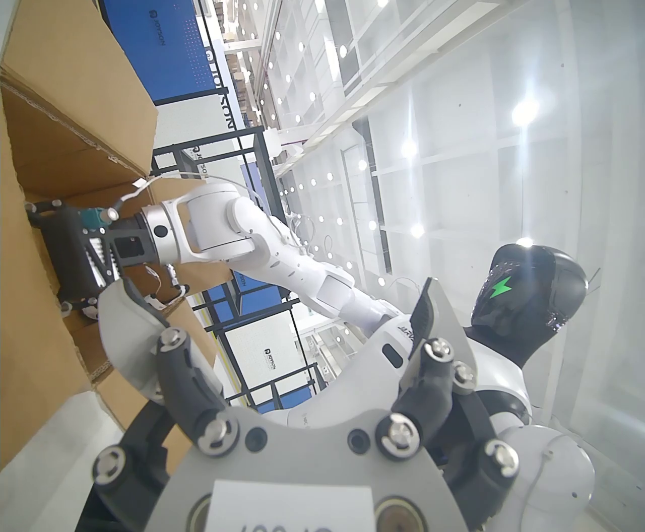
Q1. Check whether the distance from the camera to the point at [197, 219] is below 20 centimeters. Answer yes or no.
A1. no

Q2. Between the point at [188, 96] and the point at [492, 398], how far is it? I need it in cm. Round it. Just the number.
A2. 333

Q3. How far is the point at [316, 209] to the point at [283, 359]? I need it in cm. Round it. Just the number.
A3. 491

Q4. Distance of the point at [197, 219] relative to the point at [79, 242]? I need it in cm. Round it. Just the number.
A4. 15

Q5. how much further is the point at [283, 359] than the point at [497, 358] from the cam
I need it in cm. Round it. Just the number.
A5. 320

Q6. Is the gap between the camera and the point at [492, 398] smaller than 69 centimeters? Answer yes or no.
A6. yes

